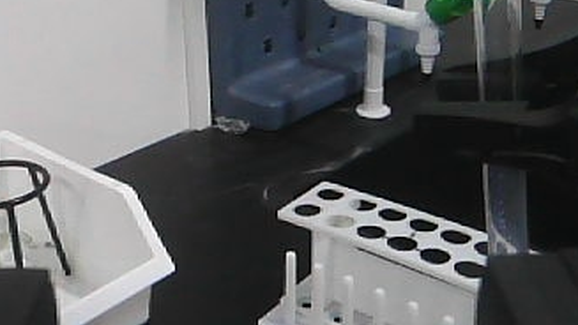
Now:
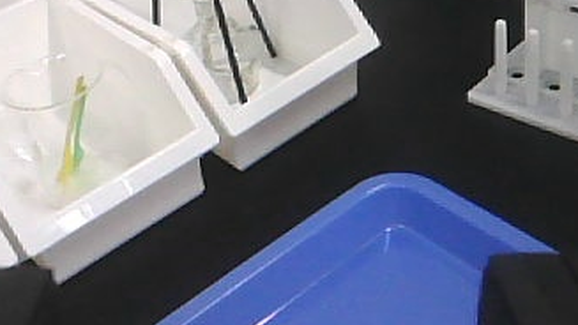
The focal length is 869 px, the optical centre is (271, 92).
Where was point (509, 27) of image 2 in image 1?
[299, 259]
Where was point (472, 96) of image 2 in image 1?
[263, 324]
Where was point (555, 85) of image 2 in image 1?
[339, 318]
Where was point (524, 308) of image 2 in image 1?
on the gripper
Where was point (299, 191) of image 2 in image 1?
out of view
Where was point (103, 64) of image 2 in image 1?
out of view
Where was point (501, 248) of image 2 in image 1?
out of view
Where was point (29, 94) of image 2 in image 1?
out of view
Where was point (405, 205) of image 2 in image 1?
out of view
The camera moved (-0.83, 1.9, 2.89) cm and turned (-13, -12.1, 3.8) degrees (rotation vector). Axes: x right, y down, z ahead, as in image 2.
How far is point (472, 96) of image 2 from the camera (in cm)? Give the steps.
Match in image 1: (263, 324)
Lens distortion: small
With the camera's turn undone = (263, 324) rotated by (13, 12.1, -3.8) degrees = (456, 118)
Disparity in y = 118 − 96 = 22 px
Pixels from centre = 118 − 92 = 26 px
Depth = (focal length × move down − pixels from centre × move ahead) / disparity = (869 × 1.9 − 26 × 2.89) / 22 = (1651.1 − 75.14) / 22 = 1575.96 / 22 = 71.6 cm
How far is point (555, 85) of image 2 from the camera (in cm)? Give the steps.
Match in image 1: (339, 318)
Lens distortion: small
With the camera's turn undone = (339, 318) rotated by (13, 12.1, -3.8) degrees = (534, 109)
Disparity in y = 109 − 85 = 24 px
Pixels from centre = 109 − 92 = 17 px
Depth = (focal length × move down − pixels from centre × move ahead) / disparity = (869 × 1.9 − 17 × 2.89) / 24 = (1651.1 − 49.13) / 24 = 1601.97 / 24 = 66.7 cm
